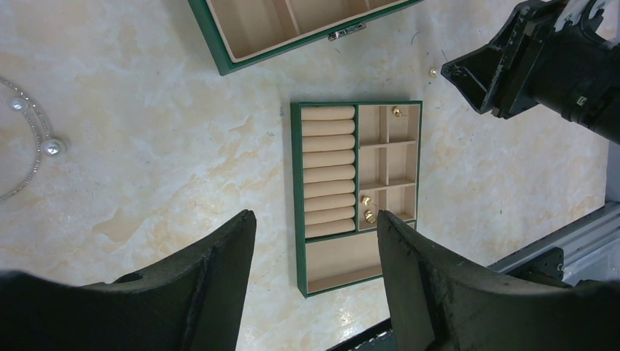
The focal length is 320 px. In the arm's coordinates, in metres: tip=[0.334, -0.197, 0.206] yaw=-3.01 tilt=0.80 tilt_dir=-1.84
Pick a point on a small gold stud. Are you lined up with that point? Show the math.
Small gold stud: pixel (368, 216)
Going straight down, the gripper lands at: (246, 168)
Offset right in the picture ≈ 0.146 m
Offset up in the picture ≈ -0.065 m
Picture right, in the arm's axes = (cos(yaw), sin(yaw)) = (cos(-3.01), sin(-3.01)) = (-0.991, -0.131)
Picture up, in the arm's axes = (-sin(yaw), cos(yaw)) = (0.131, -0.991)
Move = offset right × picture right + offset up × picture up = 0.146 × (-0.991, -0.131) + (-0.065) × (0.131, -0.991) = (-0.153, 0.045) m
Target = tip + move = (0.334, -0.197) + (-0.153, 0.045) = (0.181, -0.152) m
Length of the move = √((-0.153)² + 0.045²) = 0.159 m
Lined up (within 0.02 m)? 0.159 ≥ 0.02, so no
